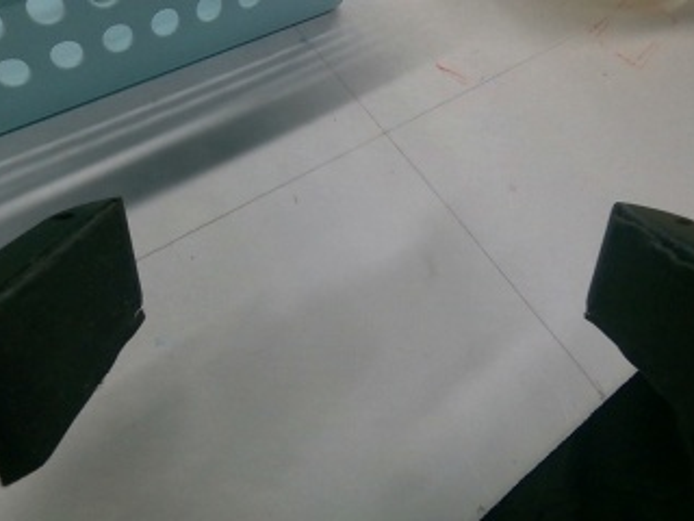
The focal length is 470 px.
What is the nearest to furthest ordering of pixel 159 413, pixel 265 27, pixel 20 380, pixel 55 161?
pixel 20 380
pixel 159 413
pixel 55 161
pixel 265 27

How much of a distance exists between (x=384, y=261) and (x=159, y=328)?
0.068m

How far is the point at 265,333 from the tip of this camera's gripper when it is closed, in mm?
42

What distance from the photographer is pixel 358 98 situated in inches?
6.76

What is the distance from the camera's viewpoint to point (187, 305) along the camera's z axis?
131 mm

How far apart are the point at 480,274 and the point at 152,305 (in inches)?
3.88

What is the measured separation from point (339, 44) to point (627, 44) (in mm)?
131

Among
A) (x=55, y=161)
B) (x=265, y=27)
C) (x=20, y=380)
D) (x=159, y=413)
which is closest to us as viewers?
(x=20, y=380)

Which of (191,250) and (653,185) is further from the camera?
(653,185)

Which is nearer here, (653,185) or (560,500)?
(560,500)

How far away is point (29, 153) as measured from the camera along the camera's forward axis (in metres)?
0.141

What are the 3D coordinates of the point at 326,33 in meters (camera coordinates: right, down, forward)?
(-0.008, -0.088, 0.182)

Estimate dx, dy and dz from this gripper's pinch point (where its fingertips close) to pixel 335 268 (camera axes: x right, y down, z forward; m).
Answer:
(-0.005, 0.007, 0.035)

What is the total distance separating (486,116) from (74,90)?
0.141 metres

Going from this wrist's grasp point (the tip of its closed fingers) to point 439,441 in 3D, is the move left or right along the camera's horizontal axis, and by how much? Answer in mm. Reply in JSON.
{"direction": "right", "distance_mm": 24}

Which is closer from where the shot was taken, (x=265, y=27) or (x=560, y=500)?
(x=560, y=500)

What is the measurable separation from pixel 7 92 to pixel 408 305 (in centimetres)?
12.9

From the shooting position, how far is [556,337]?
14.6 cm

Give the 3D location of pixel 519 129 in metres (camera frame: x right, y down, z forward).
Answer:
(0.064, -0.049, 0.178)

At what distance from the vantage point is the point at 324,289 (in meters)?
0.140

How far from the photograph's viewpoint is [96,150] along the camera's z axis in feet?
0.476

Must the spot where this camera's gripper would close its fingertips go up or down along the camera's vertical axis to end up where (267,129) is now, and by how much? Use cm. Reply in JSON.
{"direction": "up", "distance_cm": 4.0}

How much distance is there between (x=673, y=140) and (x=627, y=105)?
2.2cm

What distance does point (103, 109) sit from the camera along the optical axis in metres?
0.151

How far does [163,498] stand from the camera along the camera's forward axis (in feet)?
0.363

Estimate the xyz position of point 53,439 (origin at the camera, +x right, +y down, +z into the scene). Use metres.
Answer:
(-0.042, 0.026, 0.066)

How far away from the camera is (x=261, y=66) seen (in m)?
0.170
